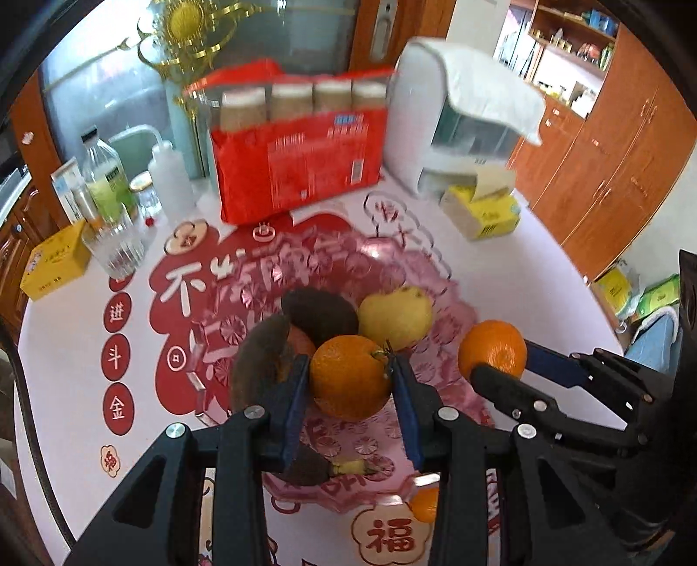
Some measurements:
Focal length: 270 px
As the crow flies, the spot at pixel (x=324, y=223) to the red package at pixel (x=296, y=170) is 9.3 centimetres.
Measured from the camera, the farther of the red package at pixel (x=296, y=170) and the yellow tissue box at pixel (x=484, y=213) is the yellow tissue box.
The white appliance at pixel (x=435, y=144) sits 36.1 centimetres from the camera.
Looking at the small orange at pixel (x=424, y=505) and the spot at pixel (x=451, y=329), the camera sits closer to the small orange at pixel (x=424, y=505).
From where the picture was taken, the yellow pear at pixel (x=394, y=320) is about 23.4 centimetres away.
Looking through the camera, the dark fruit at pixel (x=320, y=314) is about 25.0 centimetres away.
The depth of the spot at pixel (x=324, y=223) is 39.9 centimetres.
